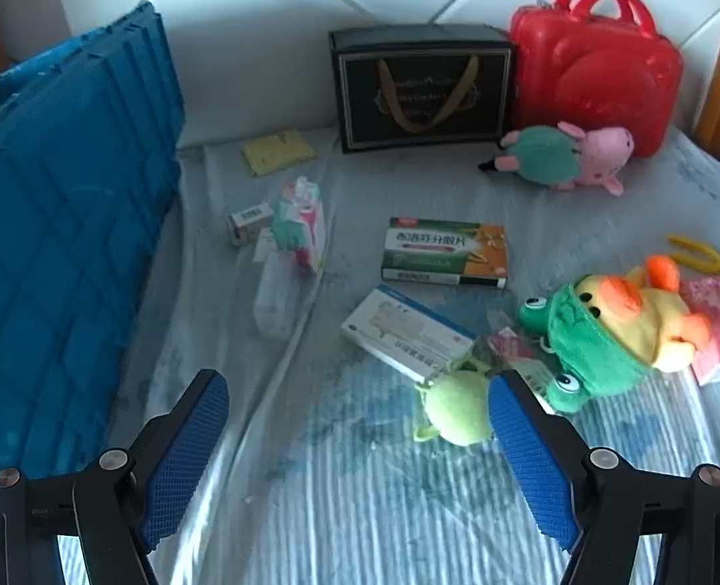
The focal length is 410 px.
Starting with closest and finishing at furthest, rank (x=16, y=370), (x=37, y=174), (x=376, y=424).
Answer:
(x=16, y=370)
(x=37, y=174)
(x=376, y=424)

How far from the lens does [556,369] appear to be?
37.3cm

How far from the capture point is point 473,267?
442 mm

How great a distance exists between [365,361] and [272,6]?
559 millimetres

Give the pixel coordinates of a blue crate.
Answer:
(2, 248)

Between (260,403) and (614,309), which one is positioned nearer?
(614,309)

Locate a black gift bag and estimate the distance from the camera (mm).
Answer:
(421, 86), 544 mm

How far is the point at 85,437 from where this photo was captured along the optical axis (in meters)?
0.256

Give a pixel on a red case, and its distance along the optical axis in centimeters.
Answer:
[594,70], 46.1 centimeters

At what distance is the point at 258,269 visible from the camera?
0.476 meters

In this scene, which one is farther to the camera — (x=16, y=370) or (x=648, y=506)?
(x=16, y=370)

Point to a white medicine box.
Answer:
[406, 333]

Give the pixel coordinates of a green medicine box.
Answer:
[444,251]

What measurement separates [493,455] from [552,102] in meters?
0.499

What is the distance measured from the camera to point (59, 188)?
24.2cm

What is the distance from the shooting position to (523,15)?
1.559ft

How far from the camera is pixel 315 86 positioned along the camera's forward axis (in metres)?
0.651

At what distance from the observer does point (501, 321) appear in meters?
0.418

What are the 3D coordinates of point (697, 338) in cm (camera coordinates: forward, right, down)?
(28.5, 31.4, 5.0)

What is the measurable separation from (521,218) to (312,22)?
0.454 meters

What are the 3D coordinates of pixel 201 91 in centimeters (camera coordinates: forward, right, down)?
(62.7, -28.4, -35.3)

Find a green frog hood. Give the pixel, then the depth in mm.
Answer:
(613,334), 301 mm

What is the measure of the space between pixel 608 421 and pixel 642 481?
0.336 metres
